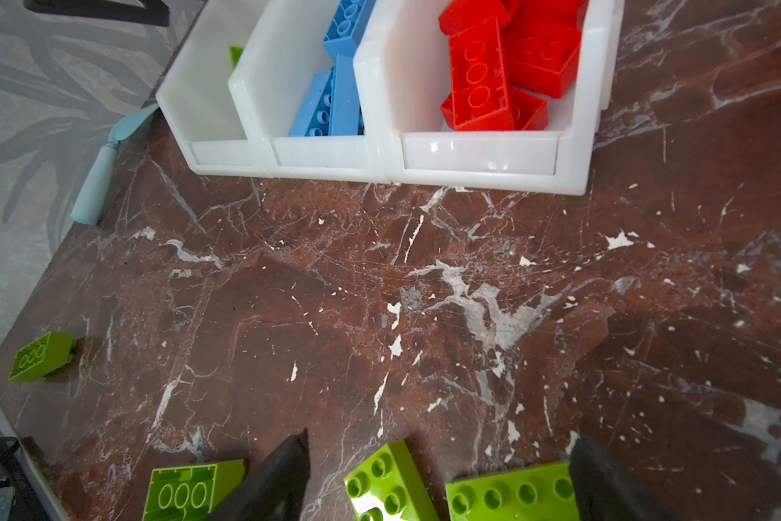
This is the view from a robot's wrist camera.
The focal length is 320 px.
Q1. In a straight line, is the green lego @ (395,512) more than 0.12 meters from where the gripper's fingertips are?
A. Yes
B. No
A1. B

Q2. Is the green brick @ (510,510) within 0.17 meters of the gripper's fingertips in a straight line?
A. No
B. Yes
A2. B

